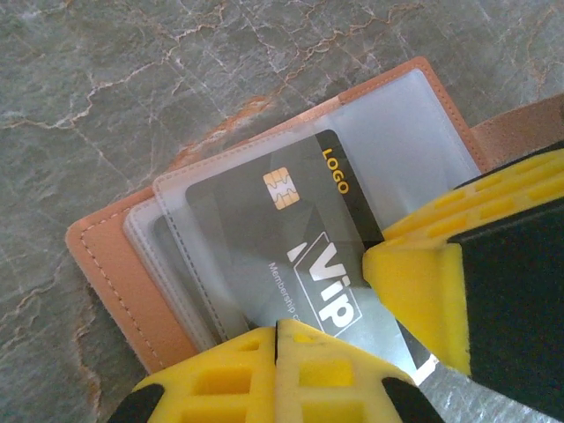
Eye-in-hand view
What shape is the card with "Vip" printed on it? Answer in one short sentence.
It is a rectangle with rounded corners.
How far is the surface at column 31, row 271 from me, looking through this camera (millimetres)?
84
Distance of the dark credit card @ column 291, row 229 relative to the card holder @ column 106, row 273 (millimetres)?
51
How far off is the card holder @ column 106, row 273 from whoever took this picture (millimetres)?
88
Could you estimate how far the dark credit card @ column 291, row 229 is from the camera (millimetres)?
101
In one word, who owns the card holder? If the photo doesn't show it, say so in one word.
Unknown
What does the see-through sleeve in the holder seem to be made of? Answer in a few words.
Clear, flexible plastic
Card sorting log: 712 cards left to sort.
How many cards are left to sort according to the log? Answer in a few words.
712 cards
